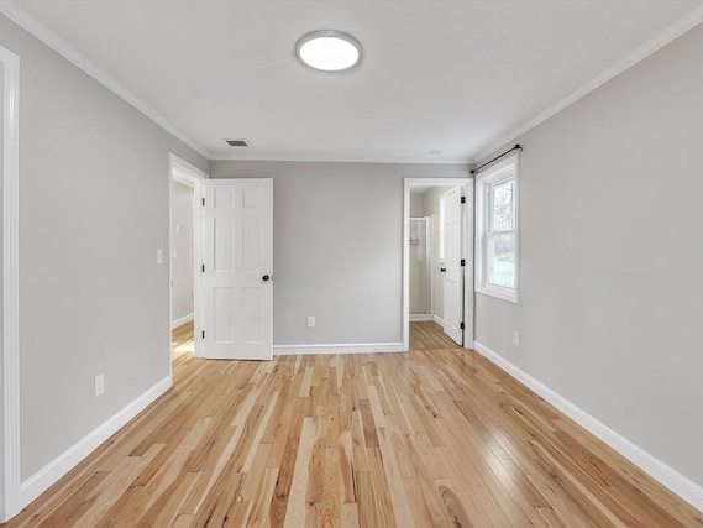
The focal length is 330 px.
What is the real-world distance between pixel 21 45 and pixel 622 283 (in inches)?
137

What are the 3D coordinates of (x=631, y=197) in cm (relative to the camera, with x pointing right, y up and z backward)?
(166, 39, -196)

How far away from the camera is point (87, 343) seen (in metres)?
2.05

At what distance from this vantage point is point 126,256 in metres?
2.43

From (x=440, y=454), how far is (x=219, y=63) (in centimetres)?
270

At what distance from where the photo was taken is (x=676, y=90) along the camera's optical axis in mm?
1688

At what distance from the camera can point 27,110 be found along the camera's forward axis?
5.41ft

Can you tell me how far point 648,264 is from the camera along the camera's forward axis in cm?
186

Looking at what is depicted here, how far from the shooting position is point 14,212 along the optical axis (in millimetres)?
1565

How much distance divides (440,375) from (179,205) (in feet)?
16.5

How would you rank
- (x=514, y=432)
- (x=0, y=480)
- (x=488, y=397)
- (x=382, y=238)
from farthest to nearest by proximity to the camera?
(x=382, y=238), (x=488, y=397), (x=514, y=432), (x=0, y=480)

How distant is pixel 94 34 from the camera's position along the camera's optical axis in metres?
1.76

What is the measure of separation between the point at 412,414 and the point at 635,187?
206cm

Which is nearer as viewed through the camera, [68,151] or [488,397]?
[68,151]

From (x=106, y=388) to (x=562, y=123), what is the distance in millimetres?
3750

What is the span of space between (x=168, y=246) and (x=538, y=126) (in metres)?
3.38

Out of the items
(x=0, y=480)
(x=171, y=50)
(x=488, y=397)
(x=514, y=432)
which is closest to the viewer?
(x=0, y=480)

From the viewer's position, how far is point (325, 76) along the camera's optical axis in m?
2.14

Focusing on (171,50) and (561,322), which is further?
(561,322)

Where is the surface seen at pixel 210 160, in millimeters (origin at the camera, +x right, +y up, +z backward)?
(-1635, 1206, -3893)

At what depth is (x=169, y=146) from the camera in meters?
3.02

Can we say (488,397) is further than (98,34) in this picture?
Yes

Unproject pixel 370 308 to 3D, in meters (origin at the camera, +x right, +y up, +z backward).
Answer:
(0.23, -0.54, -4.04)
